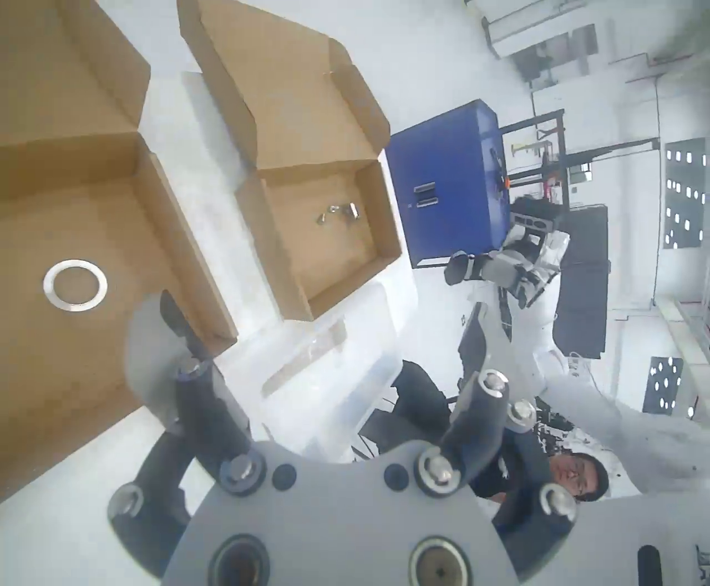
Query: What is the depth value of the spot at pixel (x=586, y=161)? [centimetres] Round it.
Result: It's 255 centimetres away.
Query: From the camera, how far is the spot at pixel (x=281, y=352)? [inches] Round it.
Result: Depth: 18 inches.
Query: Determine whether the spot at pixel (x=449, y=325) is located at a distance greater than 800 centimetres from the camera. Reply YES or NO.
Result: NO
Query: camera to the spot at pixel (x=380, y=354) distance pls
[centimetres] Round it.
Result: I'd estimate 67 centimetres.
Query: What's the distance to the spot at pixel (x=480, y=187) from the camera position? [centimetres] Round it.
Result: Roughly 115 centimetres from the viewpoint.
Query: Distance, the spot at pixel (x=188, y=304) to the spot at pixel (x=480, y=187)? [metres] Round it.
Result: About 1.24 metres apart.
